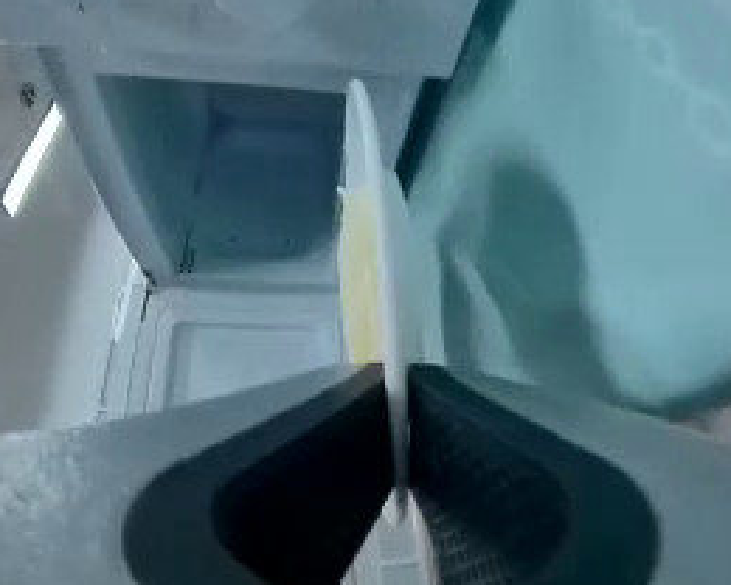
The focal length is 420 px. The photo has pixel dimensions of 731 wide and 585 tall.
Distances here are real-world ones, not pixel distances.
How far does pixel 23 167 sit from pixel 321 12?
10.454 ft

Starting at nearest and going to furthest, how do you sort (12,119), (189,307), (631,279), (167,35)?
(631,279) → (167,35) → (189,307) → (12,119)

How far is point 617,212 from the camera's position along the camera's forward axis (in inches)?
4.28

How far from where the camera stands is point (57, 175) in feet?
11.725

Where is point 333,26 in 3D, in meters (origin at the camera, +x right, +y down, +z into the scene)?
(-0.016, -0.114, 0.160)

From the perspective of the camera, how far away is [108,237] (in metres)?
3.560

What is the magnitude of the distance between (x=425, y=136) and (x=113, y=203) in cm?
25.9

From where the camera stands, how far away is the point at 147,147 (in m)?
0.313

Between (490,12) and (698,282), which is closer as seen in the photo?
(698,282)

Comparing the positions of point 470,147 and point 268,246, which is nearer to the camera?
point 470,147

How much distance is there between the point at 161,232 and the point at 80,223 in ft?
13.059

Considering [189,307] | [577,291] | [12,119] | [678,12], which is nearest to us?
[678,12]

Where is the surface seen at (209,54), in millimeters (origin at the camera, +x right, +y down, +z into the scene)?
(-76, -106, 172)

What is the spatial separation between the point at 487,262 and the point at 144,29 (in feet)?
0.625

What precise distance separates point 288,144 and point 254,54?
402 millimetres

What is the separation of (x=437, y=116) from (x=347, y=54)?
9.8 cm

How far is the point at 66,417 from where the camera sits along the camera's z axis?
9.915 ft

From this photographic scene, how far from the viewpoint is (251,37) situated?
16.3 cm

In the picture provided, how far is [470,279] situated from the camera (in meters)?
0.215

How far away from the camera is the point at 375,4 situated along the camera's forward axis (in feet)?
0.494

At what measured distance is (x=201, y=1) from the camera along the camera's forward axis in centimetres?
14.3

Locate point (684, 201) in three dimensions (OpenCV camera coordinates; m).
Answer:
(0.076, -0.017, 0.085)

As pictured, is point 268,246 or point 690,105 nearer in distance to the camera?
point 690,105
